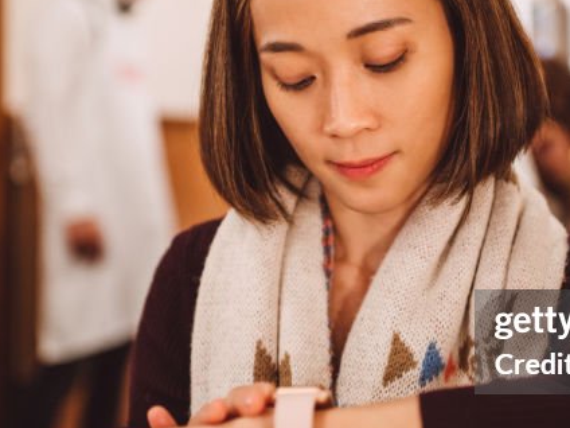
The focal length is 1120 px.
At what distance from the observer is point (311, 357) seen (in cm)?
105

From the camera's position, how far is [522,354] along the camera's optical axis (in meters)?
1.00

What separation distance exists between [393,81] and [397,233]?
19 cm

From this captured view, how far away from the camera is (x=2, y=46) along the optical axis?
12.9ft

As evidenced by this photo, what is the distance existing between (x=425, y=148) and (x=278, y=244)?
0.60 feet

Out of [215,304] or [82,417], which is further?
[82,417]

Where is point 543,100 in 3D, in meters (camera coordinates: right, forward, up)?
(0.25, 1.08, 0.11)

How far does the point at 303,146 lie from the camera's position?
1014mm

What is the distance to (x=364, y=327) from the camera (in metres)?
1.04

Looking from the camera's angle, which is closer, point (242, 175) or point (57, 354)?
point (242, 175)

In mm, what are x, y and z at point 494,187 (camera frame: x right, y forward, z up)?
(205, 1091, 26)

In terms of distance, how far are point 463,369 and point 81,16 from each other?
7.66 feet

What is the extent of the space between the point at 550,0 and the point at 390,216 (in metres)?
2.20

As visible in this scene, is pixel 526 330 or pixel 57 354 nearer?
pixel 526 330

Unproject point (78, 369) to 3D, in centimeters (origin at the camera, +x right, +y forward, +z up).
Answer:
(-57, 317, -43)

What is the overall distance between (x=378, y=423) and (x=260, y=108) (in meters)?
0.42

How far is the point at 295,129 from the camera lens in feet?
3.31

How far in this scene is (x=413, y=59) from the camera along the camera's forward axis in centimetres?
97

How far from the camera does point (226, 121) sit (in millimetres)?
1104

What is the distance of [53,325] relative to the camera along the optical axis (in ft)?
10.3

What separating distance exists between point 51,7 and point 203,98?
6.95ft
